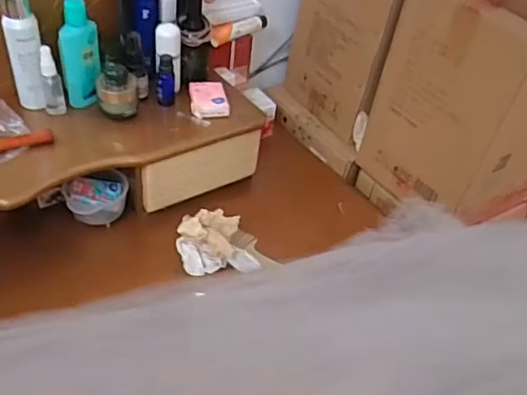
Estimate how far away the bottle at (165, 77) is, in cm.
87.5
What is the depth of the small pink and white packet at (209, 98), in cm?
88.7
